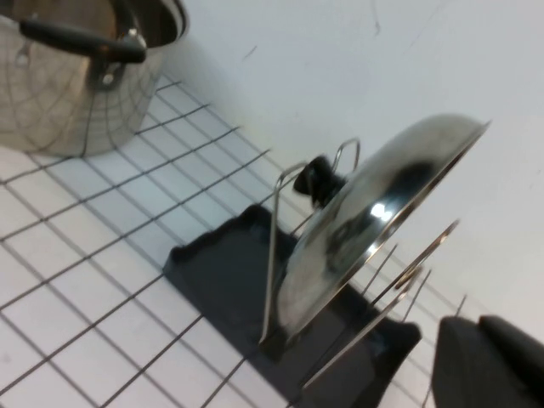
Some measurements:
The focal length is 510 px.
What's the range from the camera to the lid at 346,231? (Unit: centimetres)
27.6 cm
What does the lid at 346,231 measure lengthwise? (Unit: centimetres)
15.7 cm
